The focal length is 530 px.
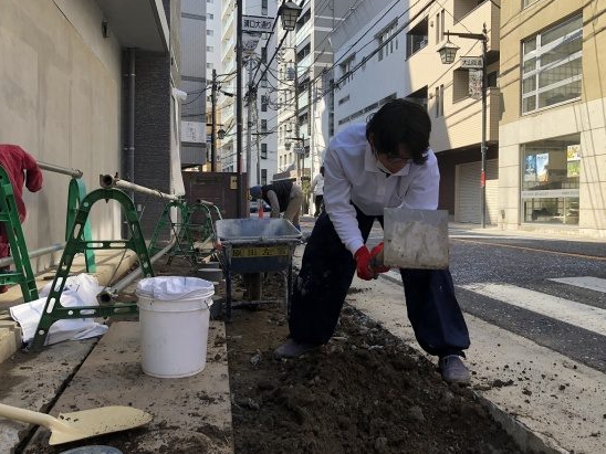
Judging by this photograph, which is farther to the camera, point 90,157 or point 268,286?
point 90,157

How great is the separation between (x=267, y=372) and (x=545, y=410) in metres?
1.49

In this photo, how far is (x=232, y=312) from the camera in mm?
4866

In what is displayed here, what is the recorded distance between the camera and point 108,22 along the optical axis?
914cm

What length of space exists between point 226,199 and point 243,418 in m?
13.4

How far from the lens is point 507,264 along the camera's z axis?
786cm

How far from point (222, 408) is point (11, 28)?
4108mm

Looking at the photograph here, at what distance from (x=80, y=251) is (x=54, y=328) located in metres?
0.48

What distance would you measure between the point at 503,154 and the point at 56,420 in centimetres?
1821

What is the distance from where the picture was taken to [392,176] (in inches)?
113

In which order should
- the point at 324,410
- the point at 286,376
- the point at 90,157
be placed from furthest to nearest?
the point at 90,157 > the point at 286,376 > the point at 324,410

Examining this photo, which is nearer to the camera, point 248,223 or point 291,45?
point 248,223

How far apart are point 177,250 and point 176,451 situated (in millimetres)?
6158

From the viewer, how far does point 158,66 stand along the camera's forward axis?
10986mm

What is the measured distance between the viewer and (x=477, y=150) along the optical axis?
883 inches

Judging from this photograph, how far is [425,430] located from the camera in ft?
8.03

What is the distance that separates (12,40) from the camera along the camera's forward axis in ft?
15.3

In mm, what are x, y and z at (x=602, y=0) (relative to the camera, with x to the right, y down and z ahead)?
(7589, -5751, 13249)

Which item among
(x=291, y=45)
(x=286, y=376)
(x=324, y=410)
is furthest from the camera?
(x=291, y=45)

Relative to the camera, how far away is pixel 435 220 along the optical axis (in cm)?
256

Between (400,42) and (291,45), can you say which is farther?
(291,45)

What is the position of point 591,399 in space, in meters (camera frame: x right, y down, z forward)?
(1.45, 0.87, 2.64)

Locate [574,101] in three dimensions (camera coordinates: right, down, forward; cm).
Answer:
(752, -349, 1449)
